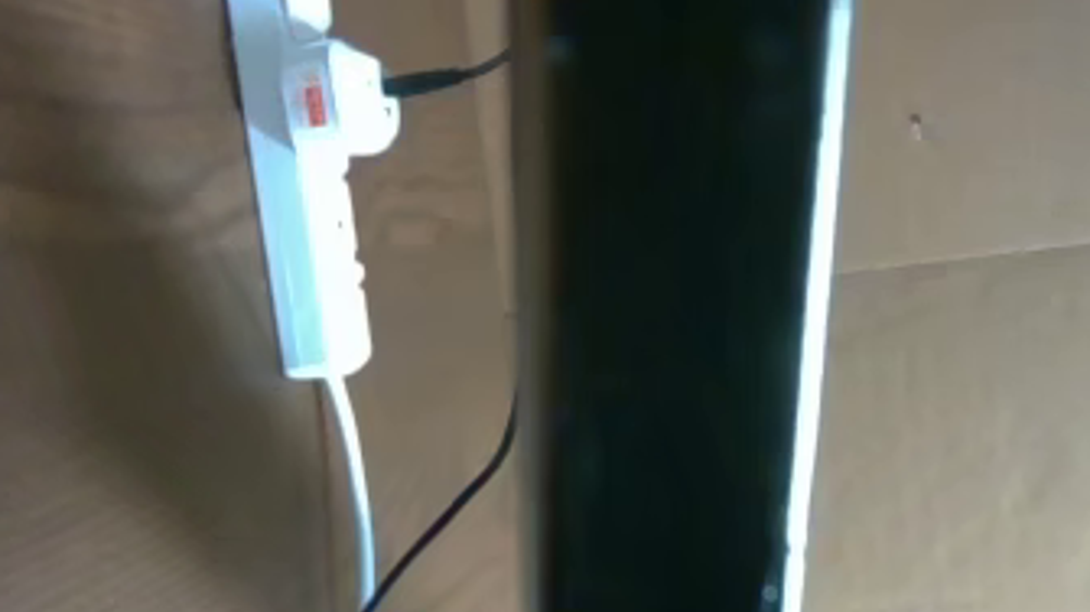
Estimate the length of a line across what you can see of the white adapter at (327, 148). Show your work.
Real span ≈ 6.5 cm
Endpoints: (253, 160), (391, 138)
Apparent span = sqrt((391 - 253)^2 + (160 - 138)^2) = 140 px
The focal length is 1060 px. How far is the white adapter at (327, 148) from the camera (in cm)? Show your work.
Depth = focal length * real span / apparent span = 1060 * 6.5 / 140 = 49.2 cm
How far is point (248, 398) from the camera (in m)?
0.47
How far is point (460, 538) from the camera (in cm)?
76.3
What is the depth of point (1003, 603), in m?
0.94
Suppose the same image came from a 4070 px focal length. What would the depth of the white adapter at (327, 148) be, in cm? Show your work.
Depth = focal length * real span / apparent span = 4070 * 6.5 / 140 = 189.0 cm
